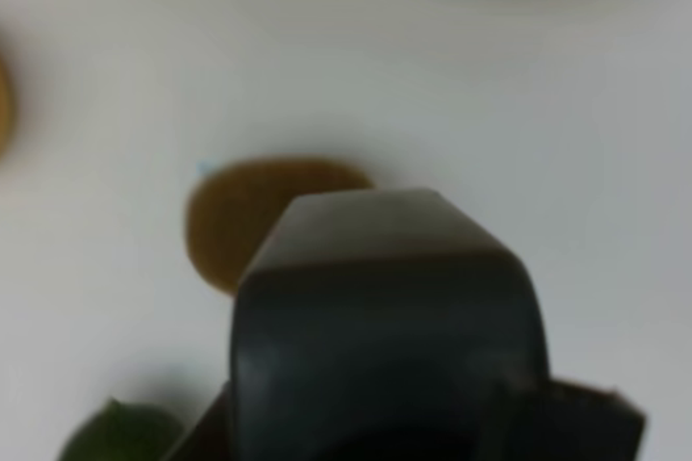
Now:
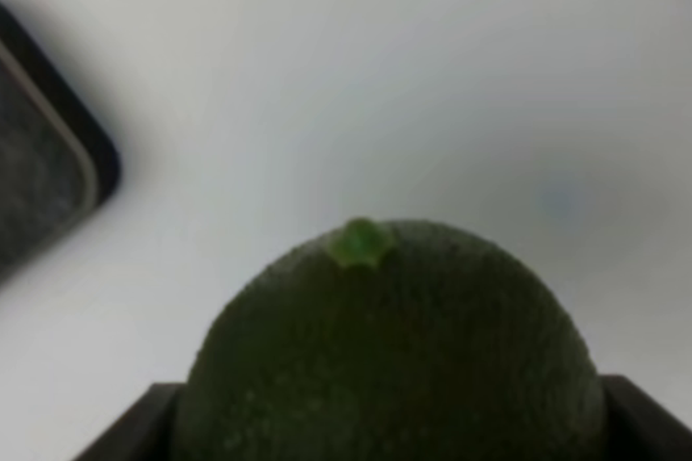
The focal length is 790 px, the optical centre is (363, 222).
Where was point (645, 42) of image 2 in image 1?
[185, 271]
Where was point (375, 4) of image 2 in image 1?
[58, 269]
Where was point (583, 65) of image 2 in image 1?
[160, 284]
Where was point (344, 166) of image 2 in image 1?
[54, 349]
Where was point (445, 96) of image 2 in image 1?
[99, 307]
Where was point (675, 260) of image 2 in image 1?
[224, 372]
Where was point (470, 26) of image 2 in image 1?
[104, 273]
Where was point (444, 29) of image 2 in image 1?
[92, 276]
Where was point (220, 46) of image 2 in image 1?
out of view
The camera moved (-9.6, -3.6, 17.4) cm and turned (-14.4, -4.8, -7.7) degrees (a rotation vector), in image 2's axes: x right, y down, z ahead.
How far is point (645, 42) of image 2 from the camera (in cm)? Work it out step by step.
Match in image 1: (185, 271)
Lens distortion: small
Corrected for the turn = (185, 271) rotated by (14.4, 4.8, 7.7) degrees = (259, 52)
Parallax in x = 259 - 645 = -386 px
Pixels from centre = 259 - 363 = -104 px
Depth = (focal length * move right - pixels from centre * move ahead) / parallax = (790 * (-9.6) - (-104) * 17.4) / (-386) = (-7584 - (-1809.6)) / (-386) = -5774.4 / (-386) = 15.0 cm
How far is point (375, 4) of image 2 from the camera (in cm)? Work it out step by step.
Match in image 1: (58, 269)
Lens distortion: small
Corrected for the turn = (58, 269) rotated by (14.4, 4.8, 7.7) degrees = (136, 33)
Parallax in x = 136 - 375 = -239 px
Pixels from centre = 136 - 363 = -227 px
Depth = (focal length * move right - pixels from centre * move ahead) / parallax = (790 * (-9.6) - (-227) * 17.4) / (-239) = (-7584 - (-3949.8)) / (-239) = -3634.2 / (-239) = 15.2 cm
